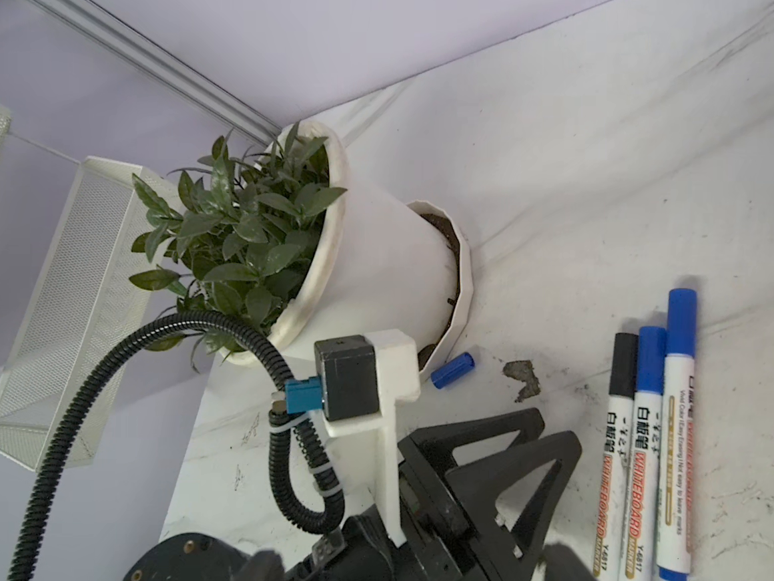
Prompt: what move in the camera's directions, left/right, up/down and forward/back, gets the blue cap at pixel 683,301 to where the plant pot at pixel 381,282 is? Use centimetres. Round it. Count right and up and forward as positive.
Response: -17, +1, +6

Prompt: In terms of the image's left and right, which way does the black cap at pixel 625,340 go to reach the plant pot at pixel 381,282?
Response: left

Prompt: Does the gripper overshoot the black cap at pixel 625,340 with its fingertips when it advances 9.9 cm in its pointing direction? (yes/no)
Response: no

